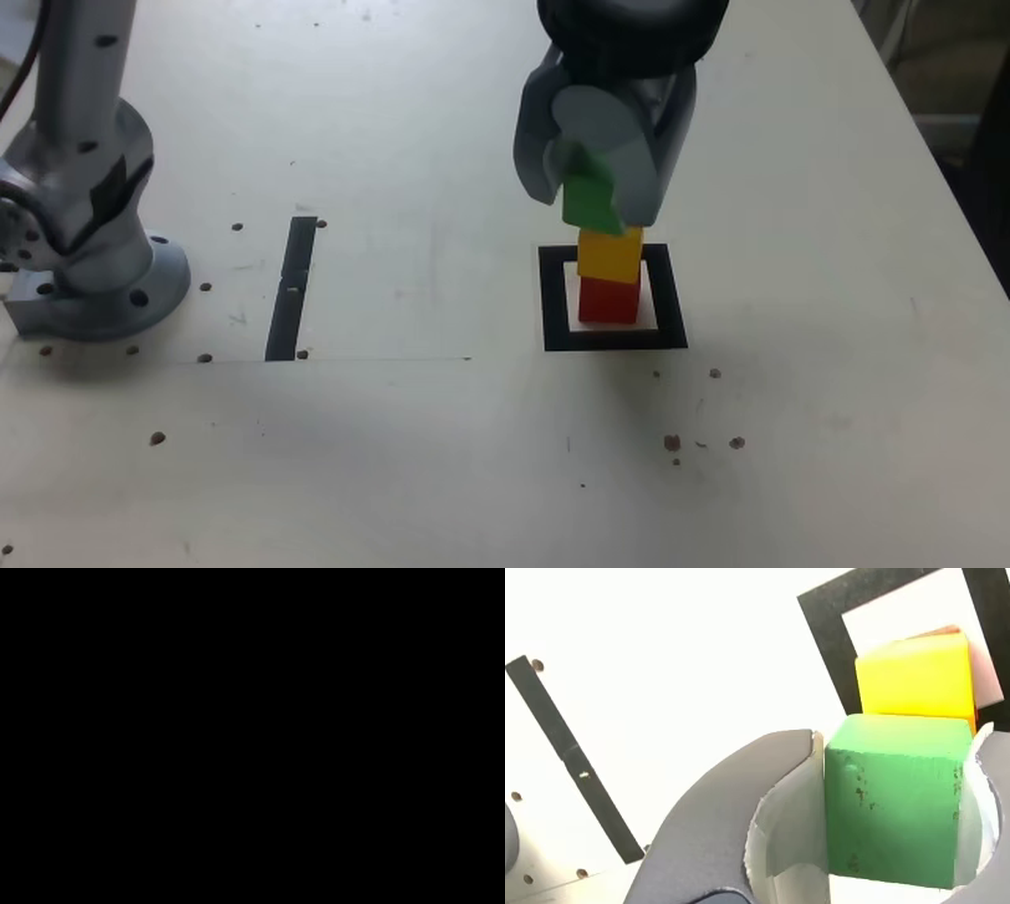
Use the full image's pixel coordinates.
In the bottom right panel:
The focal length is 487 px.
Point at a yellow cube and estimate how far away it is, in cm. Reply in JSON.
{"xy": [918, 679], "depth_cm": 17.4}
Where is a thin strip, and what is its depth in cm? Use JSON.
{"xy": [570, 756], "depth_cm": 31.7}
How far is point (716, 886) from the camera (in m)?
0.075
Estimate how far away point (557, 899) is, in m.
0.368
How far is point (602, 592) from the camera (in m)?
0.271
